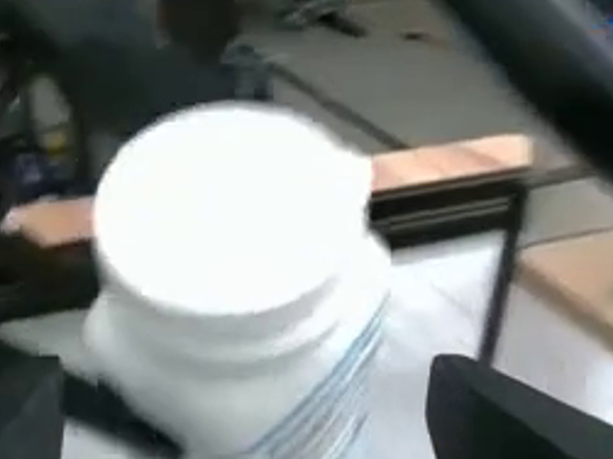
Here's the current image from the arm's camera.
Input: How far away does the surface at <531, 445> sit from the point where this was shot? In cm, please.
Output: 8.8 cm
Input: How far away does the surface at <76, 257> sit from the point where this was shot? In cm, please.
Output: 59.0 cm
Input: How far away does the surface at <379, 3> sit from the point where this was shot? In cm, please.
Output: 461.1 cm
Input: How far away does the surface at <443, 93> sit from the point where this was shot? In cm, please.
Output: 349.5 cm
